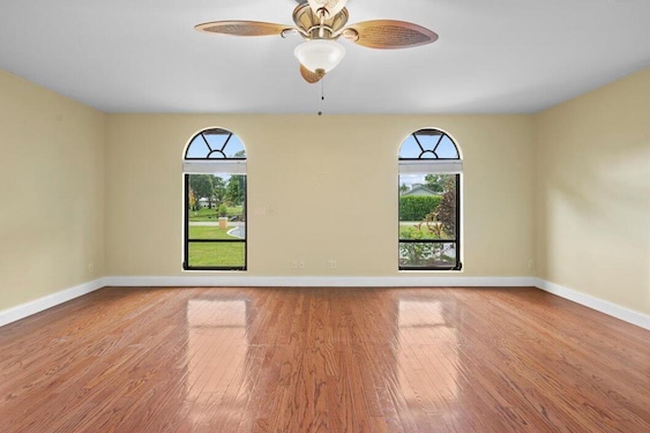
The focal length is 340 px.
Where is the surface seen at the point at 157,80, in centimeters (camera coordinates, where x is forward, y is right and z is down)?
(368, -186, -151)

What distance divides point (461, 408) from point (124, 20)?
3.55 meters

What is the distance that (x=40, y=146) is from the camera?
3.91 meters

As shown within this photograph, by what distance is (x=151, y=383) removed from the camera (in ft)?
7.74

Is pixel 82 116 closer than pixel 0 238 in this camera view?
No

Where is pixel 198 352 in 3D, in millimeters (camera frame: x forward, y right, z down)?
(2861, -1067, 1139)

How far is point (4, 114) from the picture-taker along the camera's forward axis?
3432 millimetres

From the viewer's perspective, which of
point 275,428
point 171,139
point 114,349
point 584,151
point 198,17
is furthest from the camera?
point 171,139

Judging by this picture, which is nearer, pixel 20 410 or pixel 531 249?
pixel 20 410

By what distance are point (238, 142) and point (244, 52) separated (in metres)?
2.37

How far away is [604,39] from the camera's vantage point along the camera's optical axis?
2834 mm

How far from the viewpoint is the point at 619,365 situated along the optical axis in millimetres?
2716

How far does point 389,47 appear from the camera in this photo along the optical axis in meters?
2.20

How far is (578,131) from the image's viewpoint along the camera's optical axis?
435 cm

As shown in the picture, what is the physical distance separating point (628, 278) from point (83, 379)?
5.22 meters

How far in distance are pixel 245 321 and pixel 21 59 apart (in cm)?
335

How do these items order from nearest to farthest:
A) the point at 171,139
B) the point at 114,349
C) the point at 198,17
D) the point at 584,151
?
the point at 198,17 → the point at 114,349 → the point at 584,151 → the point at 171,139

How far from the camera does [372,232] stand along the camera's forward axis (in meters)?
5.20

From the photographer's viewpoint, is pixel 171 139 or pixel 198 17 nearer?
pixel 198 17

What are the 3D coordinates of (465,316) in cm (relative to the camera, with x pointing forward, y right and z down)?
(386, 158, 112)

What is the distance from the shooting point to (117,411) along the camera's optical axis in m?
2.05

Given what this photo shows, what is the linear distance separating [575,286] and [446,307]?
71.7 inches

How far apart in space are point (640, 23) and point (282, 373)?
3787 millimetres
